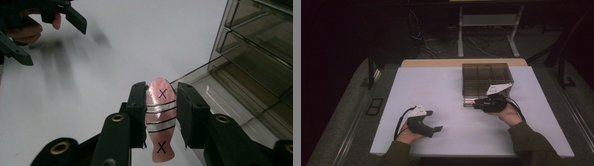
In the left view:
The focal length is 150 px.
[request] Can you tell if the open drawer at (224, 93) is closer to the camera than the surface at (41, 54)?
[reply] Yes.
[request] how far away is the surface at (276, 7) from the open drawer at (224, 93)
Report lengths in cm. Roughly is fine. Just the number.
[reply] 10
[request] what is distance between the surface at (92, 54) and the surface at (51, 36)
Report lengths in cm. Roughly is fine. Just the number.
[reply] 13
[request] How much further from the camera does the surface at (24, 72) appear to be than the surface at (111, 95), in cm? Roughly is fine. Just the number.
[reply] 5
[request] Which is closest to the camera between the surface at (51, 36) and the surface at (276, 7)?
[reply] surface at (276, 7)
